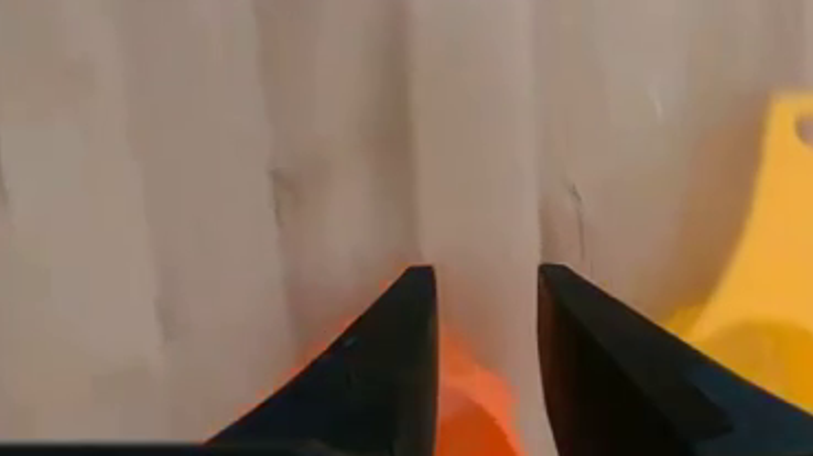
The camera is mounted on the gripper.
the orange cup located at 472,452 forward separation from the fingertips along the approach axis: 0.10 meters
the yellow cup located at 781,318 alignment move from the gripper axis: 0.10 meters right, then 0.07 meters down
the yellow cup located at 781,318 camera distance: 0.23 meters
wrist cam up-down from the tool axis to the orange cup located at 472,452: 0.12 meters down
